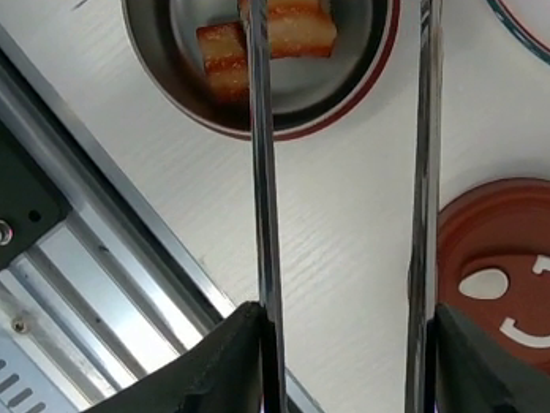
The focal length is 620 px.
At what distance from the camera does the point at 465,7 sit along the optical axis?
0.294 m

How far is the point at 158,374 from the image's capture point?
101 mm

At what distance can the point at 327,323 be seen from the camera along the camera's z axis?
33.8cm

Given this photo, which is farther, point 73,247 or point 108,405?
point 73,247

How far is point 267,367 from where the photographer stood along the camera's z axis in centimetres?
14.6

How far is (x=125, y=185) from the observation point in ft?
1.122

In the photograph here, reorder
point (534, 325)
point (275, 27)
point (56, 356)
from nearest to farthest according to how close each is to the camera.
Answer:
point (275, 27) → point (534, 325) → point (56, 356)

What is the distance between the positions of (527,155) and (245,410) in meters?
0.237

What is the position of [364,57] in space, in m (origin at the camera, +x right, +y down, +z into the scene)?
(0.040, -0.066, 0.277)

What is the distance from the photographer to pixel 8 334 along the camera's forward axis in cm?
36.2

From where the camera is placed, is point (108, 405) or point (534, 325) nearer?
point (108, 405)

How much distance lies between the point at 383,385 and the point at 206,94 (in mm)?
184

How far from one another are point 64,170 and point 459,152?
0.673 feet

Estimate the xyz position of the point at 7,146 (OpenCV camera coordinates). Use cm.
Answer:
(-13.4, -3.0, 33.1)

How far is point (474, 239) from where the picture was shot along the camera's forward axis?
0.302m

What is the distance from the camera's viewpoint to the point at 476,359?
0.328 feet

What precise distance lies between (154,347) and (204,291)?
4.4 cm

